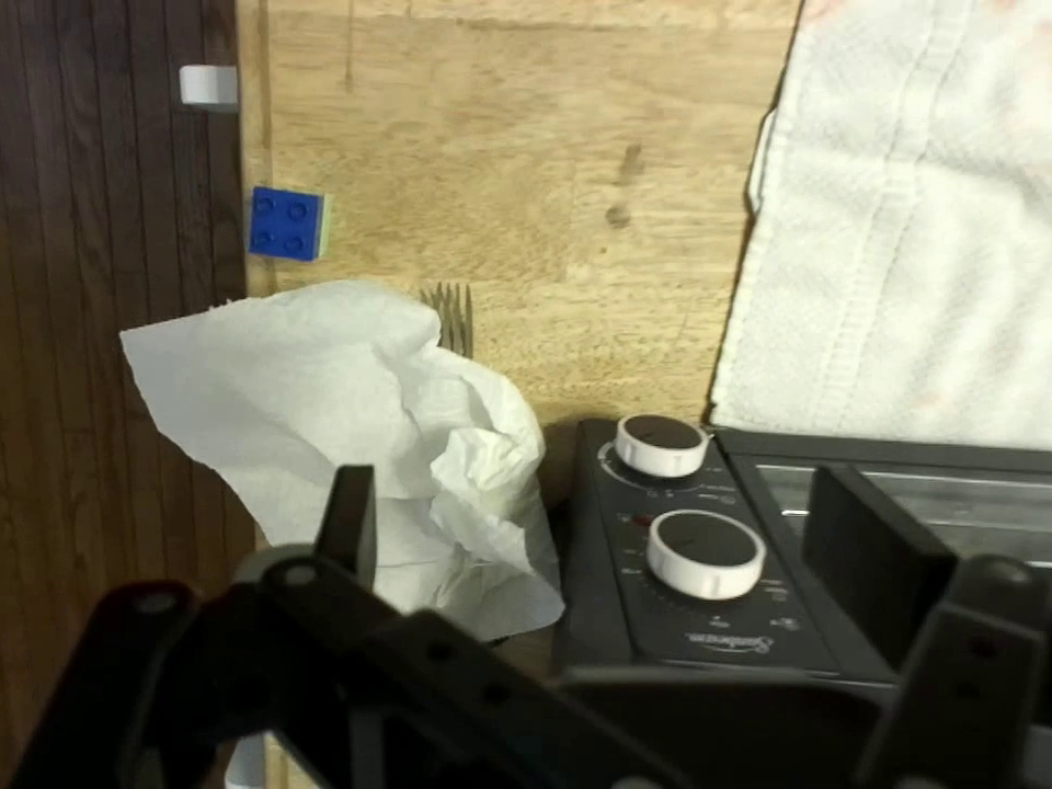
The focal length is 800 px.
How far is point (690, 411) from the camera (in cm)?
45.8
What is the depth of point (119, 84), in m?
1.302
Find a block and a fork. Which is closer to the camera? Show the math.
Block: pixel (287, 212), depth ~ 39.6 cm
Fork: pixel (448, 297), depth ~ 44.4 cm
Depths: 39.6 < 44.4
Answer: block
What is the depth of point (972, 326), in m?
0.432
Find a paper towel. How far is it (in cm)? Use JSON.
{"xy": [301, 381], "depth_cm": 41.2}
